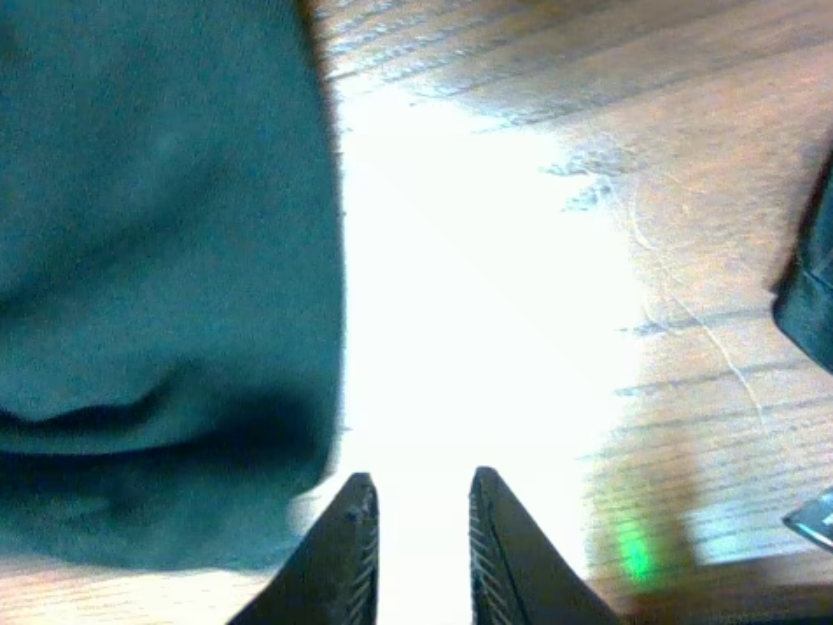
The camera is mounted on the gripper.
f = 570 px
fingertip-to-dark garment at (x=104, y=265) lateral offset:
left 9.4 cm
Up/down (gripper camera) from the gripper's centerline to the dark garment at (x=104, y=265):
up
the dark garment at (x=104, y=265) approach-axis distance ahead of gripper:
8.5 cm
